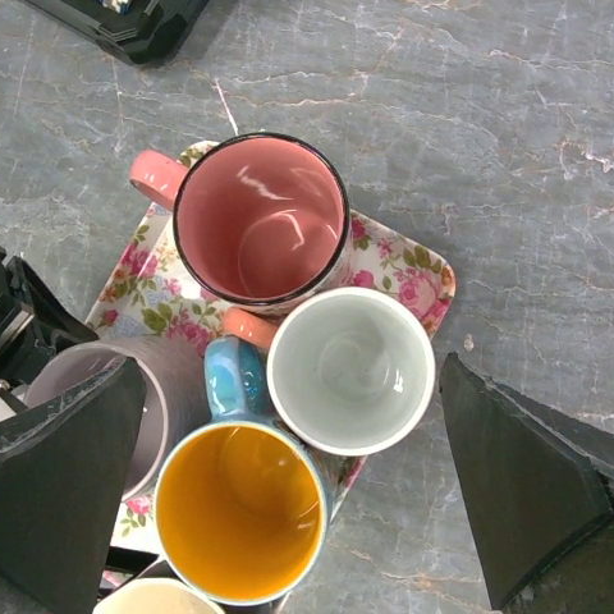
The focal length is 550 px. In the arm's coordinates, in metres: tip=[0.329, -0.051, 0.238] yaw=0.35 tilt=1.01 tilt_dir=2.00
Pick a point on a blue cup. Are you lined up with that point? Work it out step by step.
Blue cup: pixel (244, 486)
Spot straight below the gripper: (333, 374)
Gap right in the picture ≈ -0.057 m
Gap up in the picture ≈ -0.071 m
Picture right, in the arm's axes = (cos(yaw), sin(yaw)) = (cos(0.35), sin(0.35)) = (0.939, 0.343)
Picture up, in the arm's axes = (-sin(yaw), cos(yaw)) = (-0.343, 0.939)
Move = gap right * picture right + gap up * picture up = -0.057 * (0.939, 0.343) + (-0.071) * (-0.343, 0.939) = (-0.029, -0.086) m
Target = tip + move = (0.329, -0.051) + (-0.029, -0.086) = (0.300, -0.137) m
Distance to move = sqrt((-0.029)^2 + (-0.086)^2) = 0.091 m
Lined up (within 0.02 m)? 0.091 >= 0.02, so no
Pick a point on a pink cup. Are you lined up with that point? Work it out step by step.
Pink cup: pixel (256, 204)
Spot straight below the gripper: (333, 374)
Gap right in the picture ≈ -0.048 m
Gap up in the picture ≈ 0.108 m
Picture right, in the arm's axes = (cos(yaw), sin(yaw)) = (cos(0.35), sin(0.35)) = (0.939, 0.343)
Picture up, in the arm's axes = (-sin(yaw), cos(yaw)) = (-0.343, 0.939)
Move = gap right * picture right + gap up * picture up = -0.048 * (0.939, 0.343) + 0.108 * (-0.343, 0.939) = (-0.082, 0.085) m
Target = tip + move = (0.329, -0.051) + (-0.082, 0.085) = (0.247, 0.034) m
Distance to move = sqrt((-0.082)^2 + 0.085^2) = 0.118 m
Lined up (within 0.02 m)? 0.118 >= 0.02, so no
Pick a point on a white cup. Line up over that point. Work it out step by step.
White cup: pixel (349, 344)
Spot straight below the gripper: (333, 374)
Gap right in the picture ≈ 0.010 m
Gap up in the picture ≈ 0.020 m
Picture right, in the arm's axes = (cos(yaw), sin(yaw)) = (cos(0.35), sin(0.35)) = (0.939, 0.343)
Picture up, in the arm's axes = (-sin(yaw), cos(yaw)) = (-0.343, 0.939)
Move = gap right * picture right + gap up * picture up = 0.010 * (0.939, 0.343) + 0.020 * (-0.343, 0.939) = (0.003, 0.022) m
Target = tip + move = (0.329, -0.051) + (0.003, 0.022) = (0.332, -0.029) m
Distance to move = sqrt(0.003^2 + 0.022^2) = 0.022 m
Lined up to begin with (within 0.02 m)? 0.022 >= 0.02, so no
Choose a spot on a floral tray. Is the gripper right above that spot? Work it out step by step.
Floral tray: pixel (154, 301)
Spot straight below the gripper: (333, 374)
Gap right in the picture ≈ -0.129 m
Gap up in the picture ≈ 0.051 m
Picture right, in the arm's axes = (cos(yaw), sin(yaw)) = (cos(0.35), sin(0.35)) = (0.939, 0.343)
Picture up, in the arm's axes = (-sin(yaw), cos(yaw)) = (-0.343, 0.939)
Move = gap right * picture right + gap up * picture up = -0.129 * (0.939, 0.343) + 0.051 * (-0.343, 0.939) = (-0.139, 0.004) m
Target = tip + move = (0.329, -0.051) + (-0.139, 0.004) = (0.190, -0.047) m
Distance to move = sqrt((-0.139)^2 + 0.004^2) = 0.139 m
Lined up (within 0.02 m)? 0.139 >= 0.02, so no
